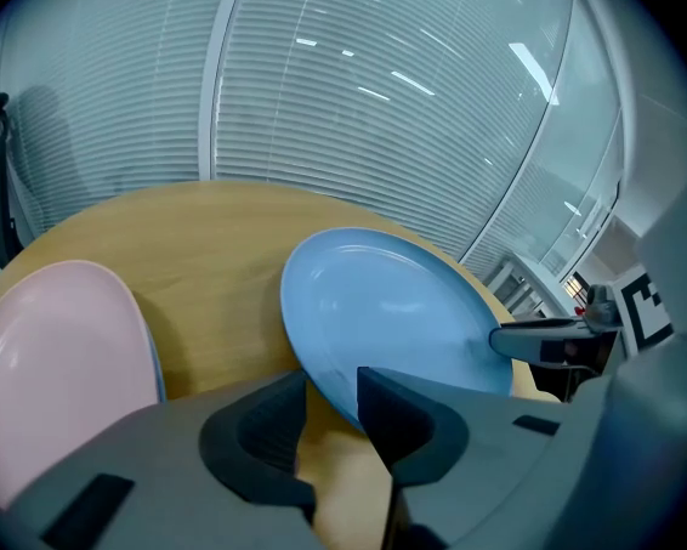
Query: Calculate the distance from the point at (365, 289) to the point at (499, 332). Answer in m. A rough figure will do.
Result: Best guess: 0.16 m.
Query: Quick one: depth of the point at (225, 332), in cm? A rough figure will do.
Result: About 13 cm.
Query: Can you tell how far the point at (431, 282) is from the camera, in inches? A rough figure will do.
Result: Its depth is about 8 in.
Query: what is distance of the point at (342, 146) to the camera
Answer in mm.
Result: Depth: 457 mm.
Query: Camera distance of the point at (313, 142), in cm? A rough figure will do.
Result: Its depth is about 44 cm.
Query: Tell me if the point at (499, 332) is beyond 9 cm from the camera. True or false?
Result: true
